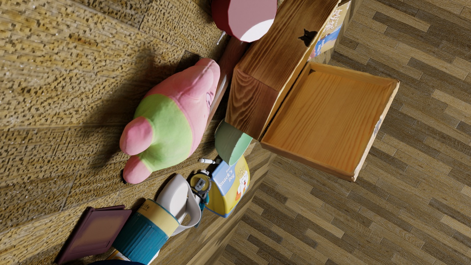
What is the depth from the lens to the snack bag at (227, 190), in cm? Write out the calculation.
Opposite edges: (238, 159), (228, 215)
True span parallel to the image plane ≈ 18.1 cm
Apparent span = √((238 - 228)² + (215 - 159)²) = 57 px
Focal length ≈ 340 px
Depth = focal length · true span / apparent span = 340 · 18.1 / 57 = 108.0 cm
